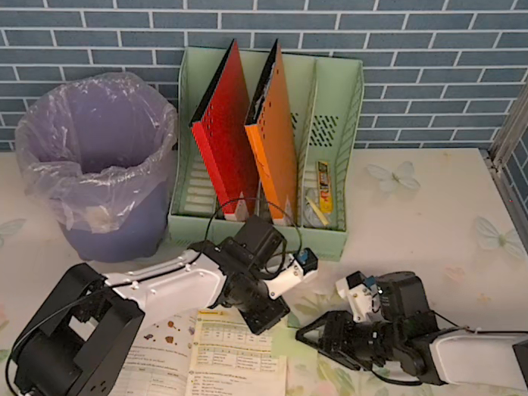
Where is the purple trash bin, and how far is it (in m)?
(96, 153), 1.040 m
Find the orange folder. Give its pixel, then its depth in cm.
(268, 122), 87.9 cm
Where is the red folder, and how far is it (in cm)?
(224, 130), 87.3 cm
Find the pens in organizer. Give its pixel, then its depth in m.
(325, 204), 1.129 m
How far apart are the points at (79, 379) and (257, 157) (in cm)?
48.0
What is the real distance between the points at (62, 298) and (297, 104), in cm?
69.7
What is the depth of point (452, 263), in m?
1.050
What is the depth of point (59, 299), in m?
0.553
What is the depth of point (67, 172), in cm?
82.4
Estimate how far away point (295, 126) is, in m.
1.140
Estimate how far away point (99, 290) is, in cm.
56.6
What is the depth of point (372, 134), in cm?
123.3
